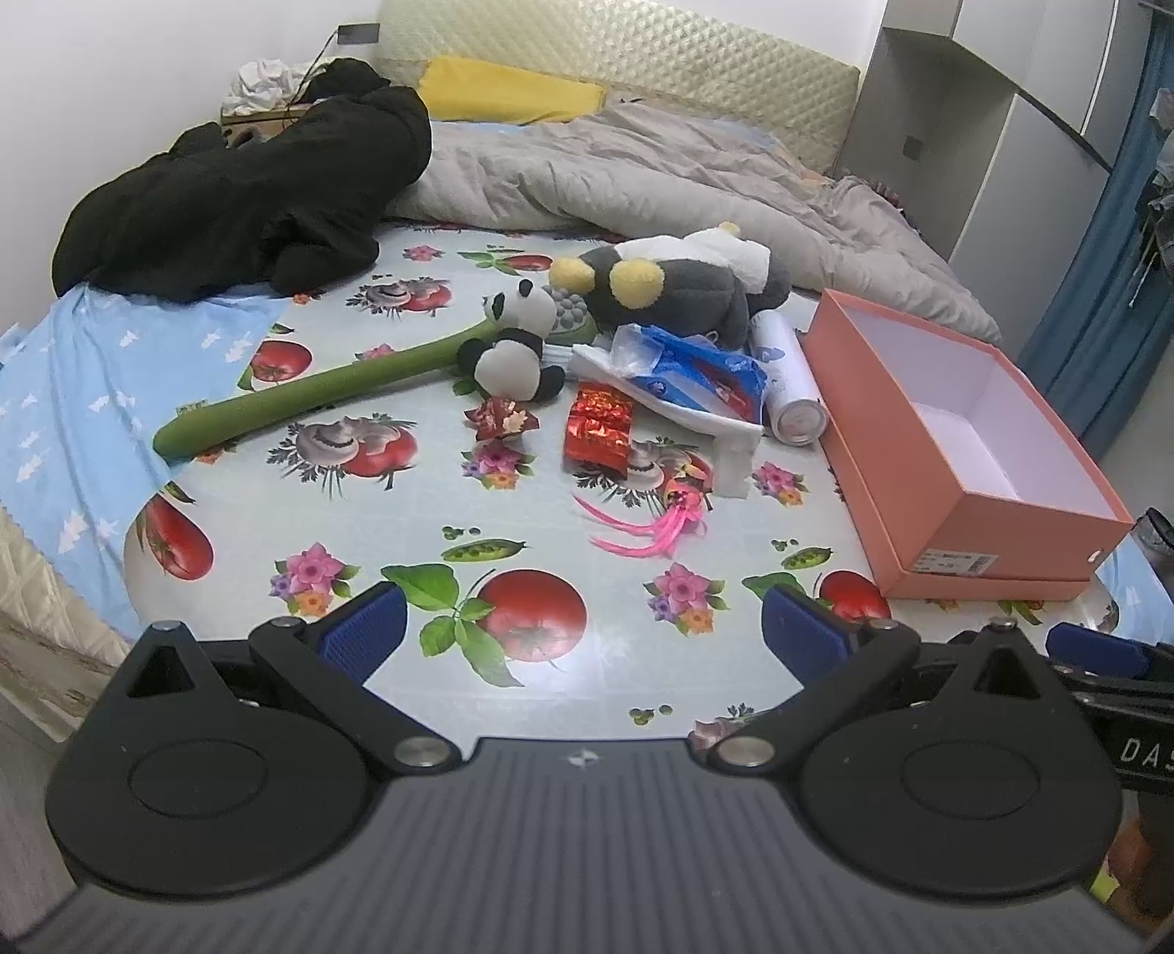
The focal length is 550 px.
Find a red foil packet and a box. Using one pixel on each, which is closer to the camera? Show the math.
Red foil packet: at (601, 412), depth ~ 48.2 cm
Box: at (972, 494), depth ~ 31.9 cm
Depths: 31.9 < 48.2
Closer: box
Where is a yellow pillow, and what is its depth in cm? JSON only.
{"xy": [458, 87], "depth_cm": 149.7}
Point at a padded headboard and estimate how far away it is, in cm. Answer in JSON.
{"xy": [642, 48], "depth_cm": 158.4}
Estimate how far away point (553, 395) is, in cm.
50.6
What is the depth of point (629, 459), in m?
0.472
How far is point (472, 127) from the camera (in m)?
1.369
